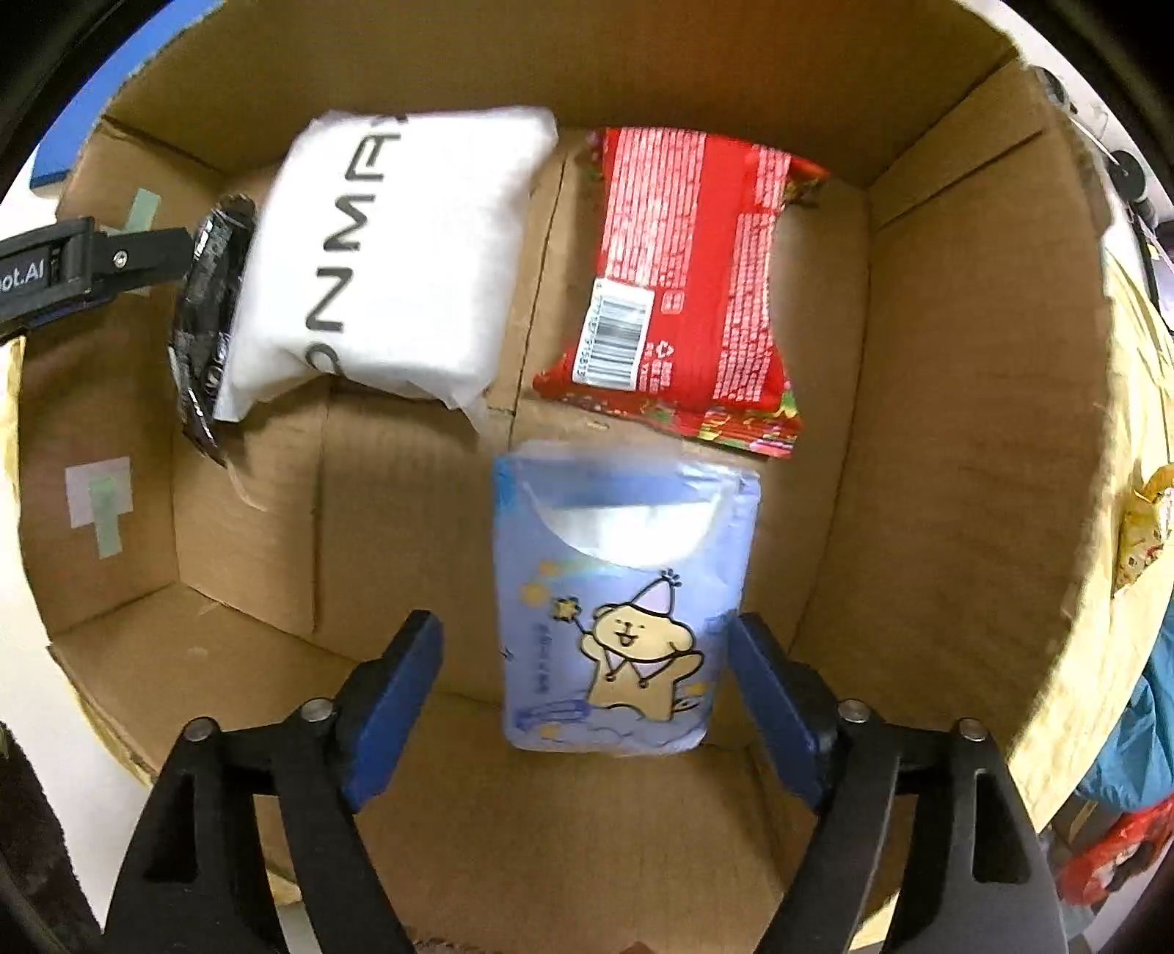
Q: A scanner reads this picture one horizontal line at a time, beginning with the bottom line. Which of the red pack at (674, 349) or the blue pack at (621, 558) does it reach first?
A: The blue pack.
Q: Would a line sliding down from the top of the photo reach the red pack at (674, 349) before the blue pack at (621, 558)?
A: Yes.
